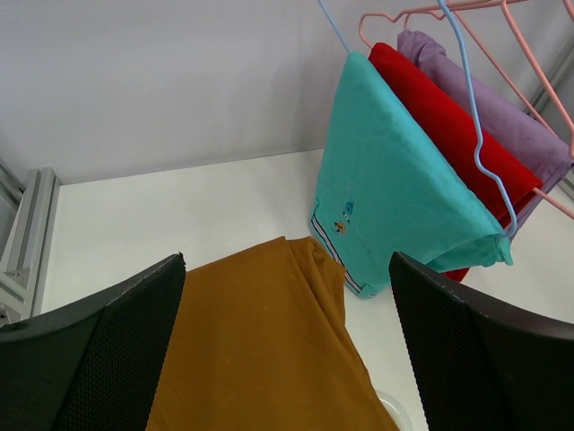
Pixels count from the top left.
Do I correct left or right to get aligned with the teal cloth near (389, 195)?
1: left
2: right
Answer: 2: right
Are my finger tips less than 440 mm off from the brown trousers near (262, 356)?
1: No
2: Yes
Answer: 2: Yes
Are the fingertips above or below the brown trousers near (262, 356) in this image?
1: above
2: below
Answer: 1: above
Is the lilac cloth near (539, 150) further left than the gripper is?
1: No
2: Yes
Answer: 1: No
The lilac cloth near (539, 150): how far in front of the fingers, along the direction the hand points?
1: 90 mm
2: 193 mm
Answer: 2: 193 mm
